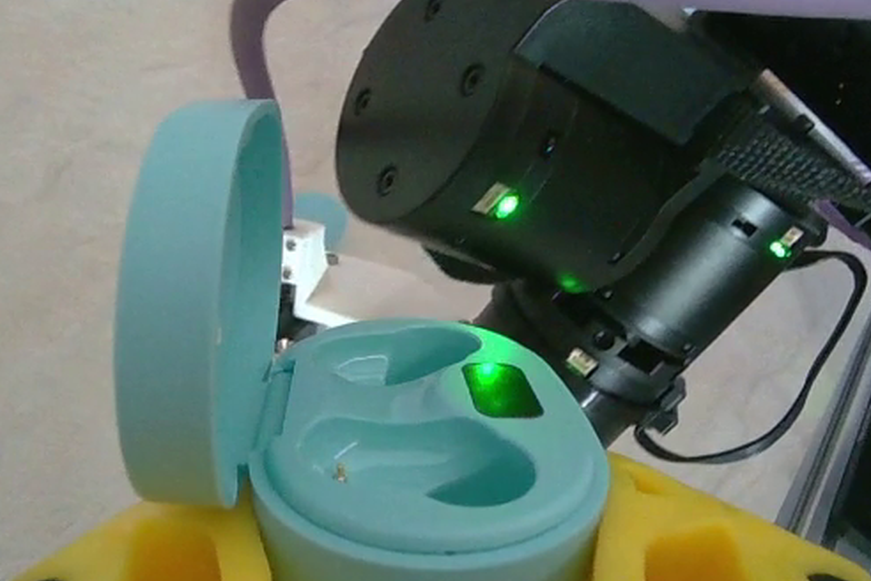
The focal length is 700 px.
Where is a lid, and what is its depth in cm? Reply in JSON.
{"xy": [199, 270], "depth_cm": 5.2}
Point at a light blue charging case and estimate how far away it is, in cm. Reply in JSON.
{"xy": [423, 466], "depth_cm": 7.6}
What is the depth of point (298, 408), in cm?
7.8
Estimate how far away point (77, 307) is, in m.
0.366
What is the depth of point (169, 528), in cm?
6.8
